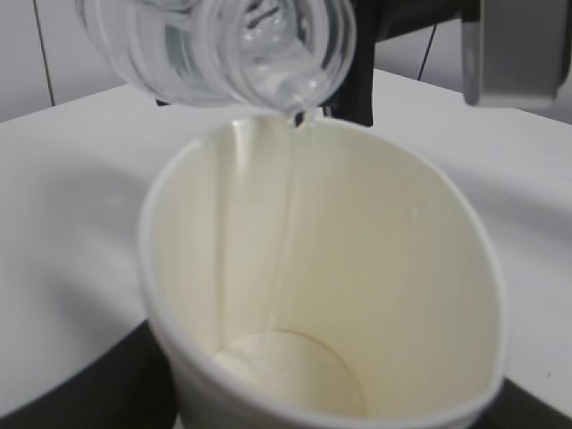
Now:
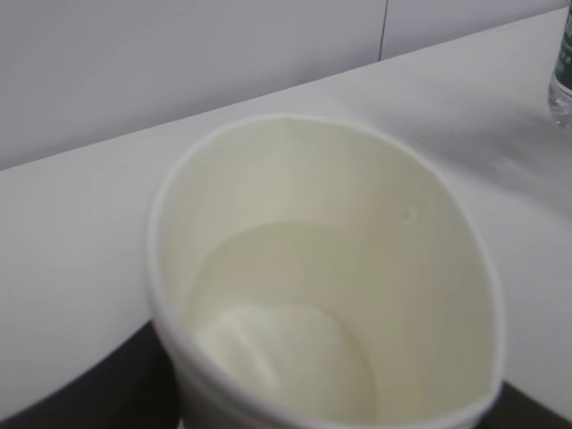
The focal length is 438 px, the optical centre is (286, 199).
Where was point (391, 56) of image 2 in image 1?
[68, 100]
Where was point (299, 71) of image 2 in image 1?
out of view
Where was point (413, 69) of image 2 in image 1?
[86, 113]
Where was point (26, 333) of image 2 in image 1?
out of view
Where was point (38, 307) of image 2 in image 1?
out of view
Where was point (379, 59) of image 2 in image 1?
[52, 103]
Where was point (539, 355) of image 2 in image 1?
out of view
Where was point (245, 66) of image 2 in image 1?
out of view
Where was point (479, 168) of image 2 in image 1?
[114, 224]
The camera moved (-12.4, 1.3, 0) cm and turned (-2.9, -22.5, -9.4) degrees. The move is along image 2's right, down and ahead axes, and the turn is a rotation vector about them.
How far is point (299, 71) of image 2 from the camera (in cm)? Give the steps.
Same point in image 1: out of view, so can't triangulate
Depth by eye ≈ 41.0 cm
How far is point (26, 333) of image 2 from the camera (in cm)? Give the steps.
Same point in image 1: out of view, so can't triangulate
Depth by eye ≈ 18.9 cm
